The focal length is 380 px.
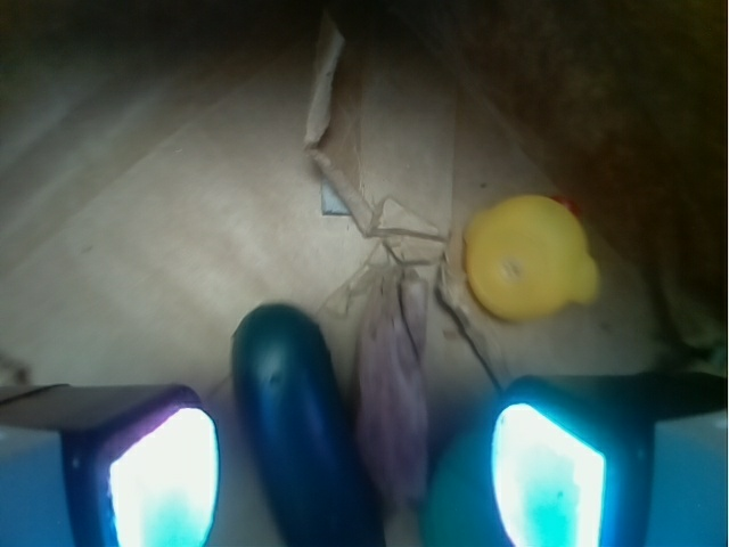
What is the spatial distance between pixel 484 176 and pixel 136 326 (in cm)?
11.0

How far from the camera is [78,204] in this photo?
10.1cm

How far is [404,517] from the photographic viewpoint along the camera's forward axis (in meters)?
0.100

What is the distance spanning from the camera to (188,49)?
0.351 ft

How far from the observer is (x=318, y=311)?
10.6cm

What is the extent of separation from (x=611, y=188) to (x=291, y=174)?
0.098 meters

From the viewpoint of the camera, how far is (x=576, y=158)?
11.2 centimetres

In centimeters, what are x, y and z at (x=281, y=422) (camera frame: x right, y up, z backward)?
(-1.5, -3.2, -8.4)

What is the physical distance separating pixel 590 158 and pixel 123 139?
13.9 centimetres

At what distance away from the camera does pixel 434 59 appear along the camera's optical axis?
114 millimetres

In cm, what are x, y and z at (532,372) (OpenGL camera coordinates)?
(5.5, -2.8, -10.9)

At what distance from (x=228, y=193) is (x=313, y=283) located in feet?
0.117

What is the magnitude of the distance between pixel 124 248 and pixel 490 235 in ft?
0.327

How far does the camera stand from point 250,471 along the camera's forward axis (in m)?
0.100

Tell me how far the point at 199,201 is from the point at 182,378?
50 mm

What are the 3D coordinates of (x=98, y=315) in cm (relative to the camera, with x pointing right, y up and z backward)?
(-6.8, -1.0, -9.9)

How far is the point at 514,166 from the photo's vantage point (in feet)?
0.375

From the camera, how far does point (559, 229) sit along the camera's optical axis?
8.8 cm
